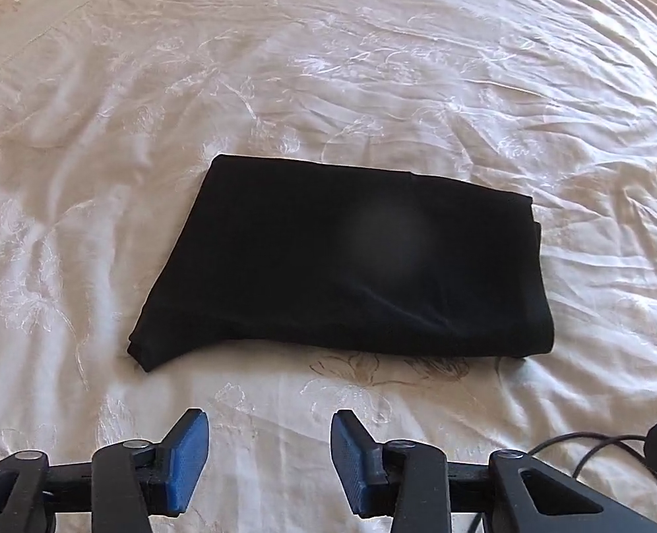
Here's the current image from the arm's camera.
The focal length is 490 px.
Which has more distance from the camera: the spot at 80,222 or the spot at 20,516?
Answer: the spot at 80,222
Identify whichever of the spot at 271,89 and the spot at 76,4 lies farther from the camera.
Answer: the spot at 76,4
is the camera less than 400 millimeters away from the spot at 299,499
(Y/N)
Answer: Y
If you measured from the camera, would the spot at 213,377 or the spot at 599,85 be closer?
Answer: the spot at 213,377
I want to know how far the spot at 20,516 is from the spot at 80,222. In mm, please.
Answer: 423 millimeters
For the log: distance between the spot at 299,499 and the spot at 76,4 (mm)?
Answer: 785 millimeters
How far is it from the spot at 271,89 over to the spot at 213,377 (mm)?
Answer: 343 millimeters
